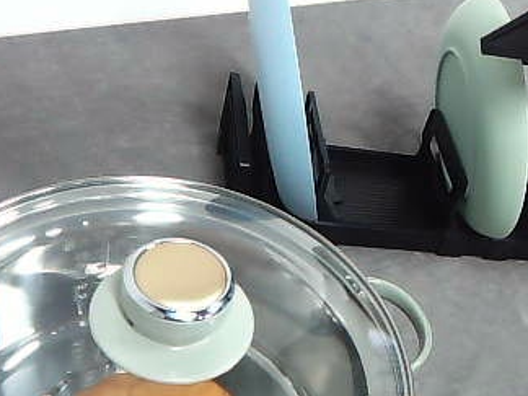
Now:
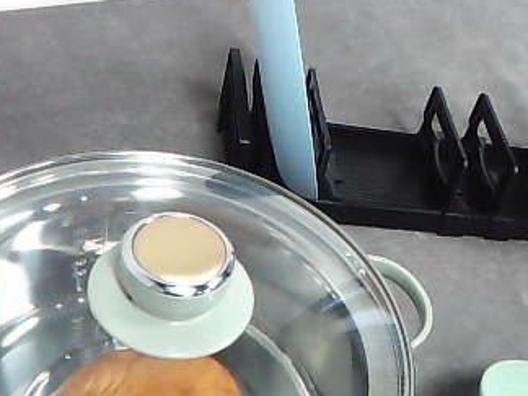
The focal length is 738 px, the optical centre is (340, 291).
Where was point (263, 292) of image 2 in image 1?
[263, 315]
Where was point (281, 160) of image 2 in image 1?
[280, 183]
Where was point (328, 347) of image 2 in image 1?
[329, 370]
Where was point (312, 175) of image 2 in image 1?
[311, 197]
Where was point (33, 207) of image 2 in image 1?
[35, 233]
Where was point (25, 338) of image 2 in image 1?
[26, 362]
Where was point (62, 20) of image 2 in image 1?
[64, 45]
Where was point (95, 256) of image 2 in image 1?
[96, 280]
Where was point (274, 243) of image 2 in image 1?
[275, 266]
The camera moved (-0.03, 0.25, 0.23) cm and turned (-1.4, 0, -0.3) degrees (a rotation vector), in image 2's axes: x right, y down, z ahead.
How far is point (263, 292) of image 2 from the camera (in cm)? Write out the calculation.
Same point in image 1: (263, 315)
Lens distortion: small
With the camera's turn undone = (263, 315) rotated by (1.4, 0, 0.3) degrees = (263, 297)
Shift in y = 297 - 292 = 5 px, too small to triangulate
Depth ≈ 45.4 cm
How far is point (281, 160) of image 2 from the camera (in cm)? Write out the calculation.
Same point in image 1: (280, 183)
Lens distortion: small
With the camera's turn undone = (280, 183) rotated by (1.4, 0, 0.3) degrees = (280, 164)
Shift in y = 164 - 160 = 4 px, too small to triangulate
Depth ≈ 54.3 cm
